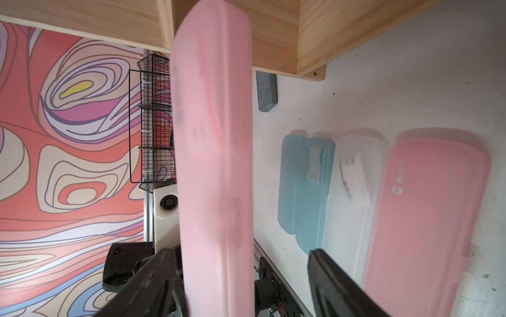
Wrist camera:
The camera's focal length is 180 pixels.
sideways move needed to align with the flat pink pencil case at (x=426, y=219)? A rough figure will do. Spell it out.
Right: eight inches
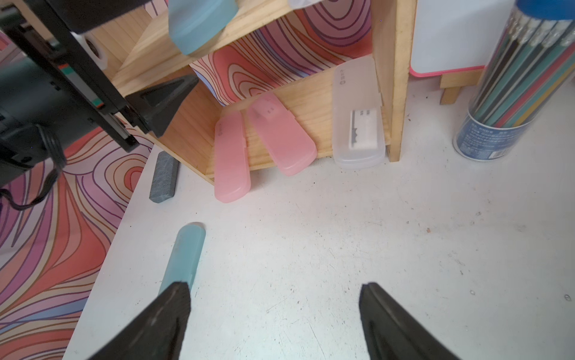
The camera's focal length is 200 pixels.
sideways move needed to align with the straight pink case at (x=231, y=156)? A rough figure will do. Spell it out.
Left: four inches
